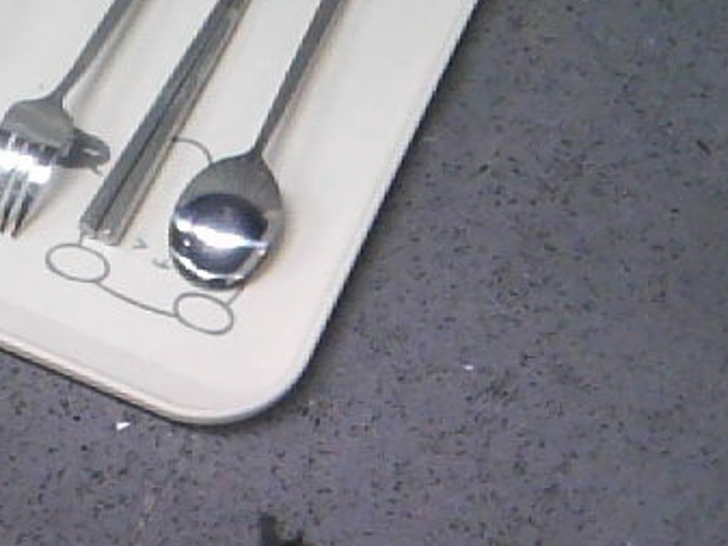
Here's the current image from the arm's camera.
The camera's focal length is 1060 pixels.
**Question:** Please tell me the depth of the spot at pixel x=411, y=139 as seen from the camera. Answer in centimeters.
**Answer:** Around 38.0 cm

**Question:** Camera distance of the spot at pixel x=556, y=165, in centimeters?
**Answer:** Around 39.6 cm

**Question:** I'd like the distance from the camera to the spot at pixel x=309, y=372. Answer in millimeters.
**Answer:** Around 338 mm

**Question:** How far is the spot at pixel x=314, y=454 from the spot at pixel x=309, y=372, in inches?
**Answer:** Around 1.1 in

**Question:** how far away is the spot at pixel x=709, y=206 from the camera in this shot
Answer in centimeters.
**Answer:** Around 39.4 cm

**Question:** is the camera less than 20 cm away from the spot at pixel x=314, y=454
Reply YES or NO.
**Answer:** NO

